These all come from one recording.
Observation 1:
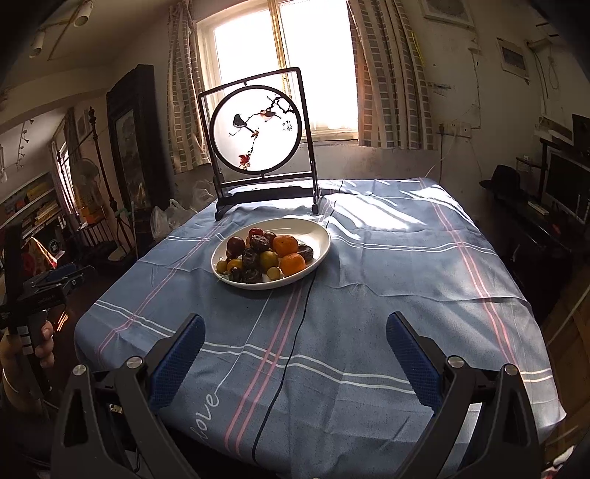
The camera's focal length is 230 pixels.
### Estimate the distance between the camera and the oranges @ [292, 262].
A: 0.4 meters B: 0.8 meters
A

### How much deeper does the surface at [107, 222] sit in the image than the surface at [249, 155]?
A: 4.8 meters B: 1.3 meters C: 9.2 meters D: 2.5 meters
B

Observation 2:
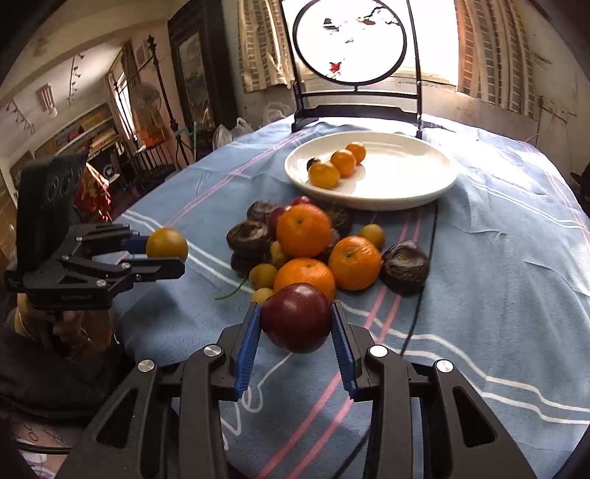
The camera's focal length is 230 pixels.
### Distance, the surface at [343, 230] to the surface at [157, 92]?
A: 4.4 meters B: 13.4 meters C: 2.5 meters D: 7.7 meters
C

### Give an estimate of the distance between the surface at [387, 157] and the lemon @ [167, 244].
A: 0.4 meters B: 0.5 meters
A

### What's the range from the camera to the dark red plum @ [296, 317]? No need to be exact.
0.1 meters

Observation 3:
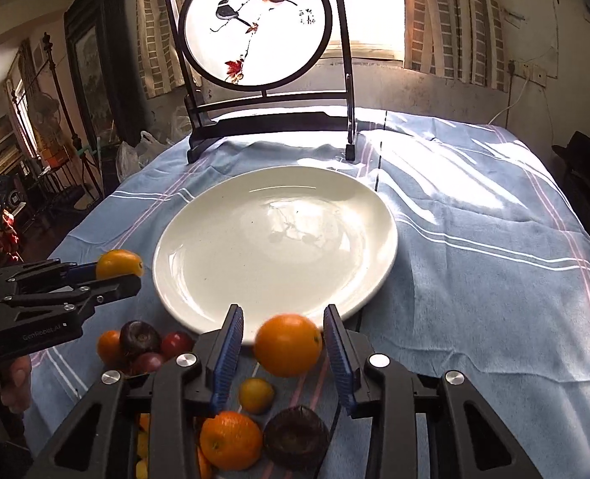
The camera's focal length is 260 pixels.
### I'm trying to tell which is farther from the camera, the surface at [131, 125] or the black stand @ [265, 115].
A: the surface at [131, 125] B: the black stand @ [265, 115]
A

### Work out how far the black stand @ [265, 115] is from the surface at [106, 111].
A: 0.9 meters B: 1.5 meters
B

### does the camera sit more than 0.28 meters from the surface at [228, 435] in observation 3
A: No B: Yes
A

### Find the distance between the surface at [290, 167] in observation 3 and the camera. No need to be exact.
0.4 meters

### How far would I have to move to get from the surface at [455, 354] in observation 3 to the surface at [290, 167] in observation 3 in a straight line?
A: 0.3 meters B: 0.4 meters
A

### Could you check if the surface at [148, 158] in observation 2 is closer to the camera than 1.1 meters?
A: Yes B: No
B

